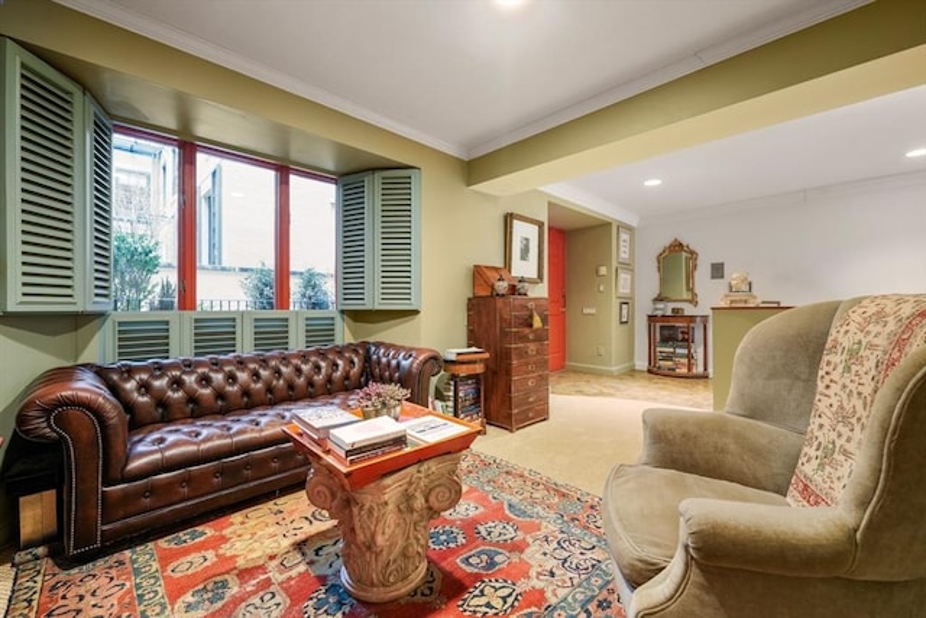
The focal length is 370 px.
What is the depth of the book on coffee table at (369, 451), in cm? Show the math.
Edges: (333, 450), (407, 443)
Physical span ≈ 26.5 cm
Span in the image = √((407 - 333)² + (450 - 443)²) = 74 px
Depth = focal length × physical span / span in the image = 370 × 26.5 / 74 = 132.5 cm
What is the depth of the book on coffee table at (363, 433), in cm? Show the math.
Edges: (330, 442), (404, 426)
Physical span ≈ 28.0 cm
Span in the image = √((404 - 330)² + (442 - 426)²) = 76 px
Depth = focal length × physical span / span in the image = 370 × 28.0 / 76 = 136.3 cm
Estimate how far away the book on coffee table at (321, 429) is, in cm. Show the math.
Edges: (291, 417), (360, 418)
Physical span ≈ 29.0 cm
Span in the image = √((360 - 291)² + (418 - 417)²) = 69 px
Depth = focal length × physical span / span in the image = 370 × 29.0 / 69 = 155.5 cm
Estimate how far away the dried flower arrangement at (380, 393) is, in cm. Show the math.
Edges: (357, 395), (410, 395)
Physical span ≈ 24.7 cm
Span in the image = 410 - 357 = 53 px
Depth = focal length × physical span / span in the image = 370 × 24.7 / 53 = 172.4 cm
